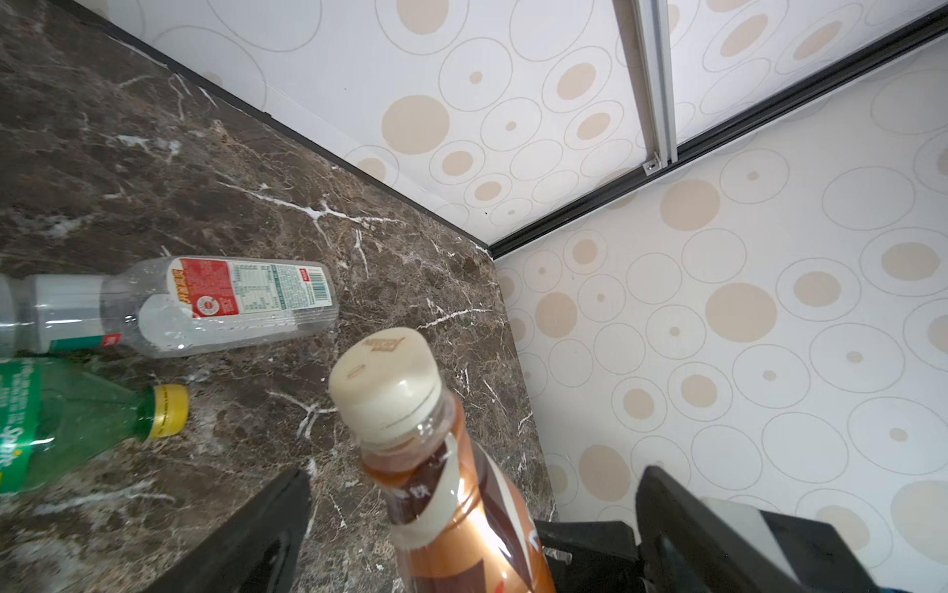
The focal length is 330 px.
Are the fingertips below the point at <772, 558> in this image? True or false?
false
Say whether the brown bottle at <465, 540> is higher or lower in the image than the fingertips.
lower
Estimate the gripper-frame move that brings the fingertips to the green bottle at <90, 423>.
0.200 meters left / 0.046 meters down / 0.065 meters forward
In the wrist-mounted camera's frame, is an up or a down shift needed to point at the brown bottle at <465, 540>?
down
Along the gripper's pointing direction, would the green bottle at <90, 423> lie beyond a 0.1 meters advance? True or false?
false
